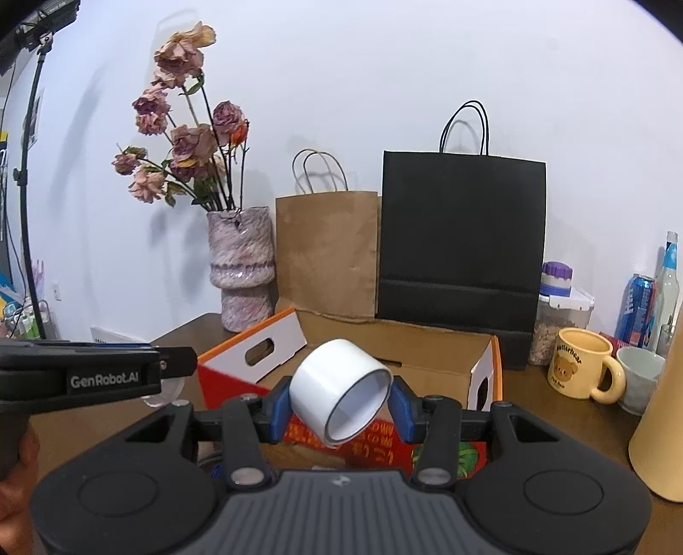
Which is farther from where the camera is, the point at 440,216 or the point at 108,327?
the point at 108,327

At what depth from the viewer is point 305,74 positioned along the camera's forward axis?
0.523 m

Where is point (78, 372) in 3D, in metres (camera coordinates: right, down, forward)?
(-0.091, 0.022, 0.080)

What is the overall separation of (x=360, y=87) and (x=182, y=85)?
1.117 ft

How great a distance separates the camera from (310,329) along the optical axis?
1.764ft

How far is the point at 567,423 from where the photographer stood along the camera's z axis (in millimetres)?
311

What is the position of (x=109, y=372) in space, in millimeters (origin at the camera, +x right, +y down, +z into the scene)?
(-87, 24, 93)

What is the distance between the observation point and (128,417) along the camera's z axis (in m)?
0.332

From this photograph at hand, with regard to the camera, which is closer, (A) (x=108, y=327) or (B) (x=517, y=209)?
(B) (x=517, y=209)

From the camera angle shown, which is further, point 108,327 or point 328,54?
point 108,327

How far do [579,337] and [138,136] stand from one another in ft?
3.820

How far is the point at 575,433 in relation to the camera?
292 mm

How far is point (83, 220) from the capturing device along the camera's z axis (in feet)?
2.872

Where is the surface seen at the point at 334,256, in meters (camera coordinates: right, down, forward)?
(-0.013, -0.092, 0.552)

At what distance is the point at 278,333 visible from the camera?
490 mm

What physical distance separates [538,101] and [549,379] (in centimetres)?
49.4

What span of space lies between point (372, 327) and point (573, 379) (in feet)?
1.050

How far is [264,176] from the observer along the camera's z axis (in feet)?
2.035

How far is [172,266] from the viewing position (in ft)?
2.546

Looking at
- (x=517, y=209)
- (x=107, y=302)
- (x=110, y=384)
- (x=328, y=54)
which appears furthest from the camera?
(x=107, y=302)

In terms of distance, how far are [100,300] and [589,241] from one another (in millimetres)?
1478

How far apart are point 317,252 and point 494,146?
38.3cm

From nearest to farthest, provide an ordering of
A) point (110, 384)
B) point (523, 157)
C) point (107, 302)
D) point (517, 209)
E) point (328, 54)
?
point (110, 384), point (517, 209), point (523, 157), point (328, 54), point (107, 302)
